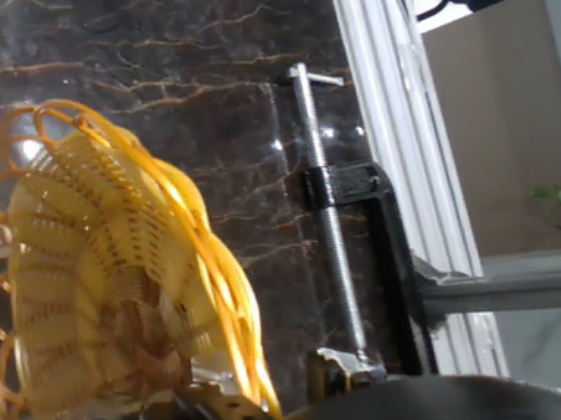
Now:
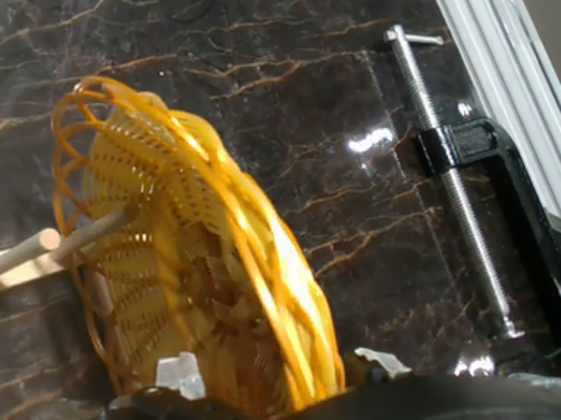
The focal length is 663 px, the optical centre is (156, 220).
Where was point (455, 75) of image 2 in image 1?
[349, 117]
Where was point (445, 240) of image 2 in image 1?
[316, 272]
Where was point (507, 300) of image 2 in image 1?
[364, 333]
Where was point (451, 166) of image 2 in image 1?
[331, 205]
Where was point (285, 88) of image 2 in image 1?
[187, 111]
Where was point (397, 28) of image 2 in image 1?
[300, 66]
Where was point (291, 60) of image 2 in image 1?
[196, 84]
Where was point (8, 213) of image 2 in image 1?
out of view
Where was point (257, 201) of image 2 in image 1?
moved
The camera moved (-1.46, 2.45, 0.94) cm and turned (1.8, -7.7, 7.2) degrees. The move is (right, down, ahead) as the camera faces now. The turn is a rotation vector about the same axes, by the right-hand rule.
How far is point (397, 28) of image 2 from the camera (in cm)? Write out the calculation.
In image 1: (300, 66)
Lens distortion: small
Corrected for the turn = (300, 66) rotated by (-1.8, 7.7, -7.2) degrees = (375, 59)
Disparity in y = 59 - 28 = 31 px
Pixels from centre = 59 - 220 = -161 px
Depth = (focal length · move down - pixels from centre · move ahead) / disparity = (663 · 2.45 - (-161) · 0.94) / 31 = (1624.35 - (-151.34)) / 31 = 1775.69 / 31 = 57.3 cm
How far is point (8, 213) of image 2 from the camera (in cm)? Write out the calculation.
In image 1: out of view, so can't triangulate
Depth by eye ≈ 37.7 cm
